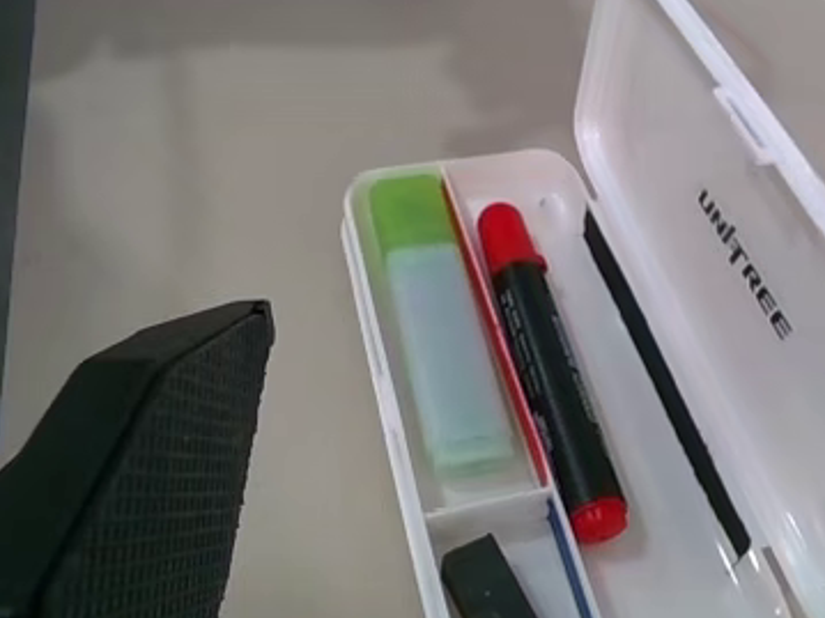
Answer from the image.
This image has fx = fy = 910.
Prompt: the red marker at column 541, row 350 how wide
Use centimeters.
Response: 1.8 cm

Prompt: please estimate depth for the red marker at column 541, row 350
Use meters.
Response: Maybe 0.281 m.

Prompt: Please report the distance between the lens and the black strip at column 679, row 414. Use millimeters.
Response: Close to 278 mm.

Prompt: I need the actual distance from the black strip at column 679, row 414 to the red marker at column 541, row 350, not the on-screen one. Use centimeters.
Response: I get 4.7 cm.

